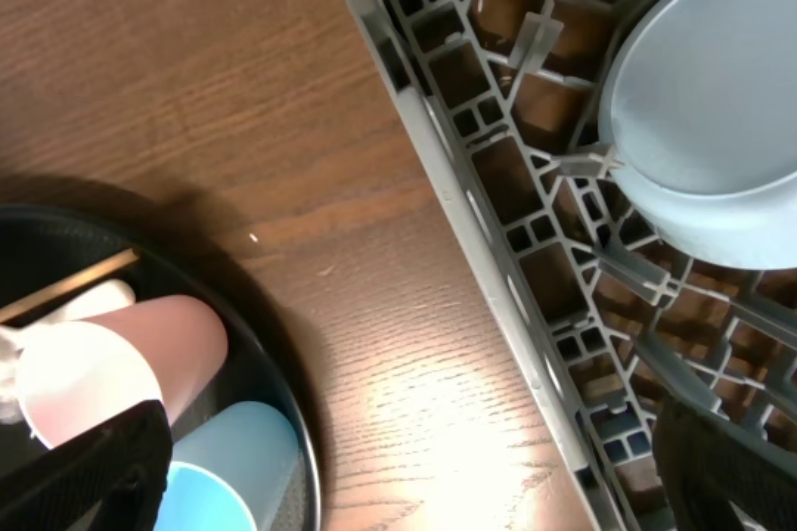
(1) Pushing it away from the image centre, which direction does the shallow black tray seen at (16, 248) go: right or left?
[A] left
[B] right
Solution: A
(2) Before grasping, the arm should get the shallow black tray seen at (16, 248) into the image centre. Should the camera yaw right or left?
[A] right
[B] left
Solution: B
